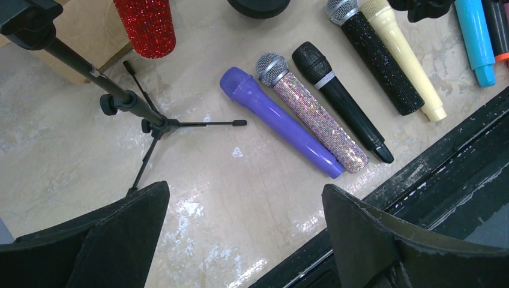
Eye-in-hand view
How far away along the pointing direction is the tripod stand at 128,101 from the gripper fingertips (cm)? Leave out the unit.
11.9
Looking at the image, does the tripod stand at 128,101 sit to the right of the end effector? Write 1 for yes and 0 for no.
0
